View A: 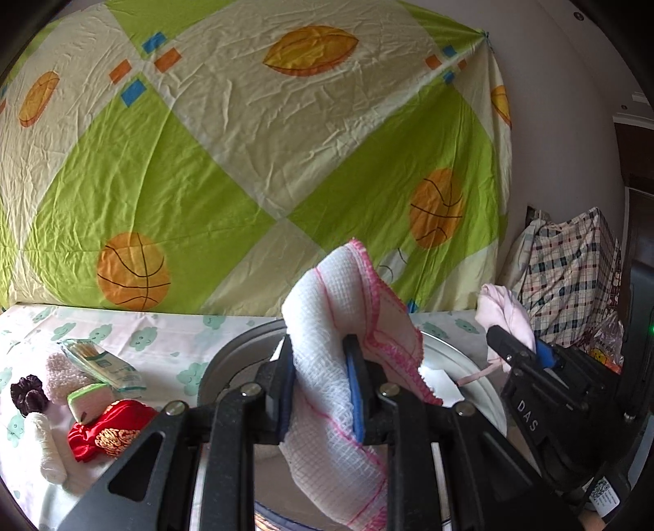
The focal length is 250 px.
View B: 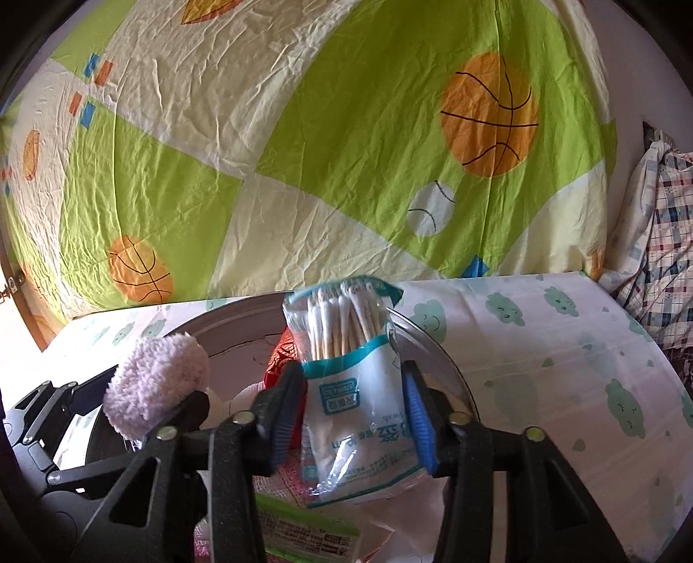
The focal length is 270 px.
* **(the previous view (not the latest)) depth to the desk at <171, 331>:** 34.4 cm
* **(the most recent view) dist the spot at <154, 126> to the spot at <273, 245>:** 24.2 cm
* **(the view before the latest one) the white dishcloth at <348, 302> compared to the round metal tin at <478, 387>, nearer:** the white dishcloth
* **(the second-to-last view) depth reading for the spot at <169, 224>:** 31.4 cm
